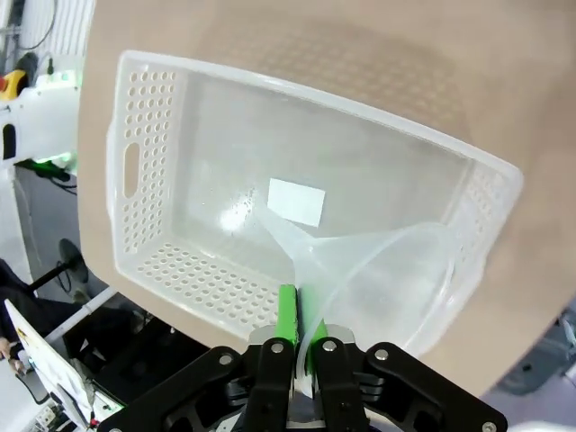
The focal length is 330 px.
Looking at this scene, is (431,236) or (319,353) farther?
(431,236)

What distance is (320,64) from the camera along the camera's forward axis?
23.2 centimetres

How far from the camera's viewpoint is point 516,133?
7.89 inches

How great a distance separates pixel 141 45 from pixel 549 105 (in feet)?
1.223

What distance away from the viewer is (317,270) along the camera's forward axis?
0.456ft

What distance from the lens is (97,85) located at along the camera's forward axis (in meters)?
0.311

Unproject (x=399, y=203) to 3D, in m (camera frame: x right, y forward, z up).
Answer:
(0.090, 0.257, 0.015)

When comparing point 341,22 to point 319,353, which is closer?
point 319,353

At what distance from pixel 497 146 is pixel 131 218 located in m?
0.326

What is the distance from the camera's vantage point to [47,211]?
1887 mm

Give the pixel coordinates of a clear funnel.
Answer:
[378,269]

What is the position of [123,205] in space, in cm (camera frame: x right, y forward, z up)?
(-15.2, 27.2, 1.5)

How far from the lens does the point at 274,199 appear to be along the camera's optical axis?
292 millimetres

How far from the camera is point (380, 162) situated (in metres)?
0.249

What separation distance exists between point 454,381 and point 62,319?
2.163m

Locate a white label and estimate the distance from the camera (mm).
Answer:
(295, 201), 285 mm

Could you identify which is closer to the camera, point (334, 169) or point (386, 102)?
point (386, 102)

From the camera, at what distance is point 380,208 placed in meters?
0.264

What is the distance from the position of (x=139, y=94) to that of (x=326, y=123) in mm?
155
